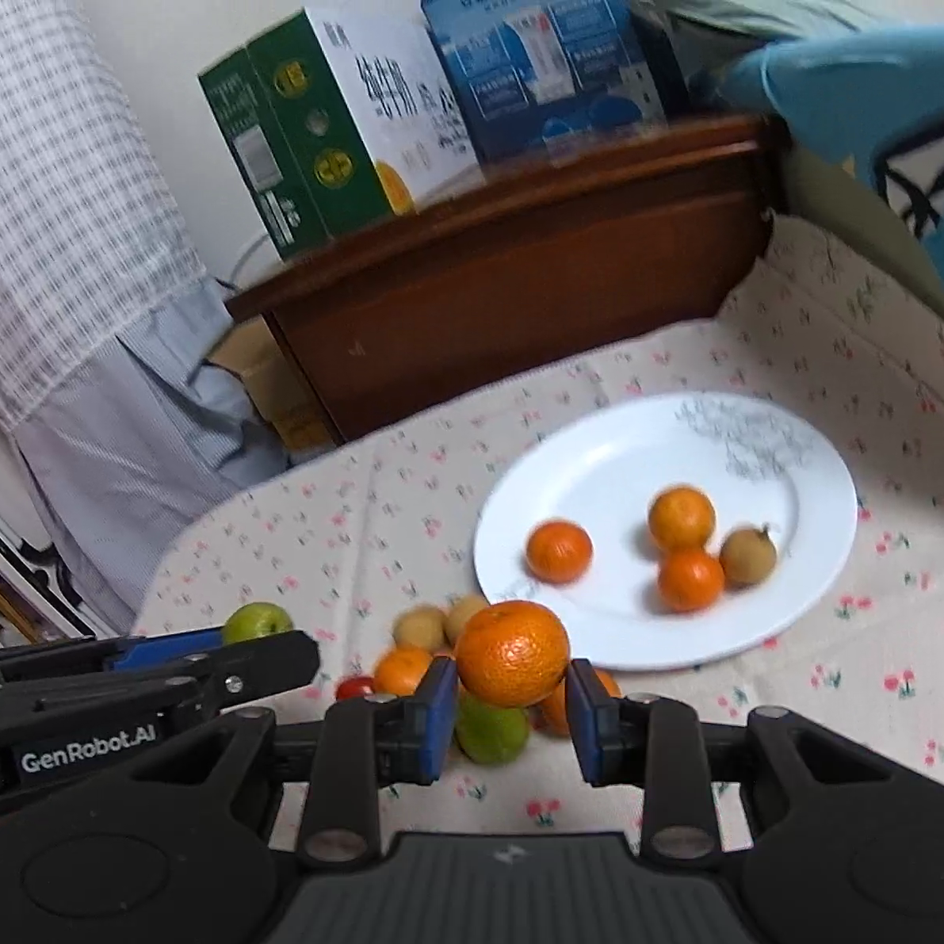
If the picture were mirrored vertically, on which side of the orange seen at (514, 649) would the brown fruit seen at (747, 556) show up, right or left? right
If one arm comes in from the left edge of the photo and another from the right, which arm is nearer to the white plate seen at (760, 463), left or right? right
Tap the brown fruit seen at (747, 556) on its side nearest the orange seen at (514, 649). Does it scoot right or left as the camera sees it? right
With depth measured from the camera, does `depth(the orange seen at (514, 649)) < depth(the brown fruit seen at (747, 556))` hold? yes
